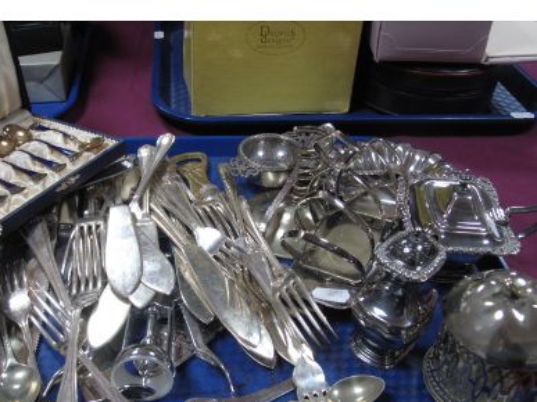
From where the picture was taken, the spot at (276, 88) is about 77.4 centimeters away.
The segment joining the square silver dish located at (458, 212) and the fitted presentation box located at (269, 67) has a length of 25.2 centimeters.
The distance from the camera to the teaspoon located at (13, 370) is 54.2 centimeters.
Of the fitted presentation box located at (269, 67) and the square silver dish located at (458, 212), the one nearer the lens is the square silver dish.
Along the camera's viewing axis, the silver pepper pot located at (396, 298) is 53.8 centimeters out.
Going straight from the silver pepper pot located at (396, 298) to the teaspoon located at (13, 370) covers 25.4 centimeters.
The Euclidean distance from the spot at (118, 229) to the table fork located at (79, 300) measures 6.7 centimeters.
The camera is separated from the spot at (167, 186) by 66.9 centimeters.
